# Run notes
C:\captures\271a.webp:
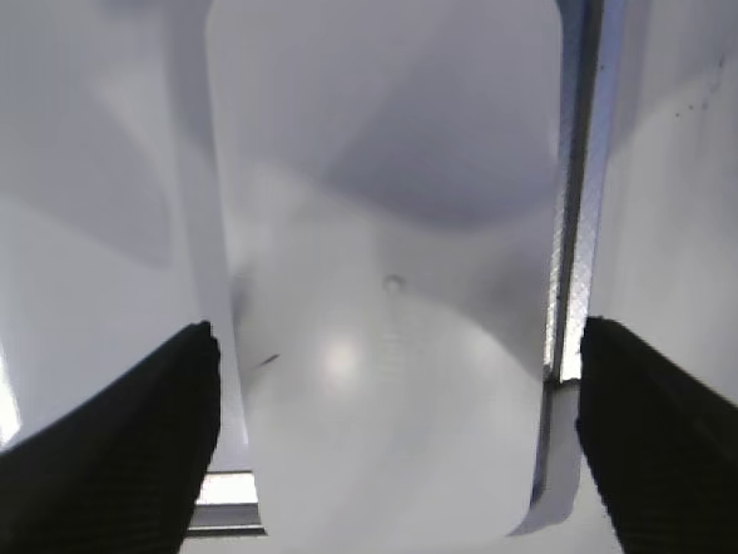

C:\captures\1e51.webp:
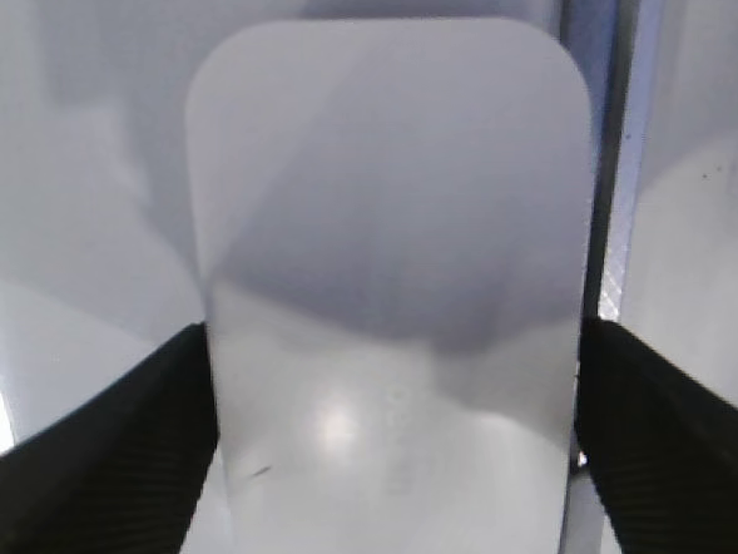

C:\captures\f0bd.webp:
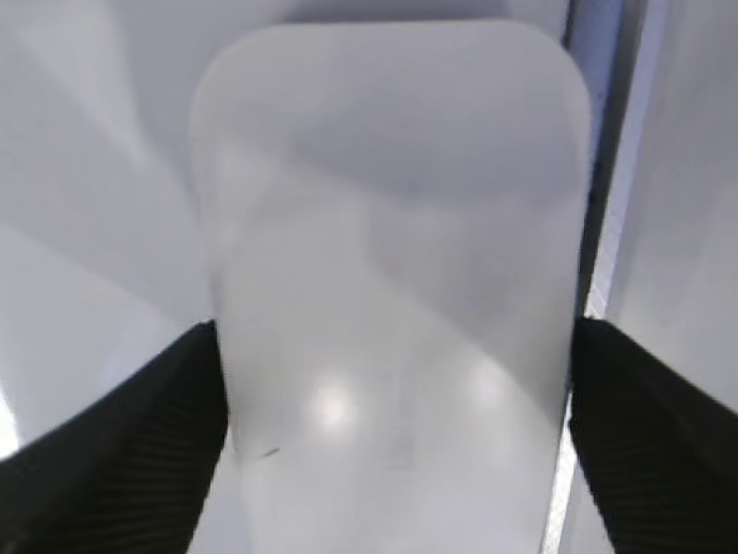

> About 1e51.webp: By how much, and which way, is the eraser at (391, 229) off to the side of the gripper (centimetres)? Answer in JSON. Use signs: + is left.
{"left_cm": 0.1}
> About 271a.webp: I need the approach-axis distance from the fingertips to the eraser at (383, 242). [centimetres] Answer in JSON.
{"result_cm": 0.8}
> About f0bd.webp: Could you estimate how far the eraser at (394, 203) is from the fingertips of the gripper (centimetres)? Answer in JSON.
{"result_cm": 3.6}
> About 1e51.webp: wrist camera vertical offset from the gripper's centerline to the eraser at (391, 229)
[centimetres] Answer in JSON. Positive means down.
{"down_cm": -3.2}
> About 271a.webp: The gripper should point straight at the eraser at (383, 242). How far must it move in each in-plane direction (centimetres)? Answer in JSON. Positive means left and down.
{"left_cm": 0.2, "down_cm": -2.2}
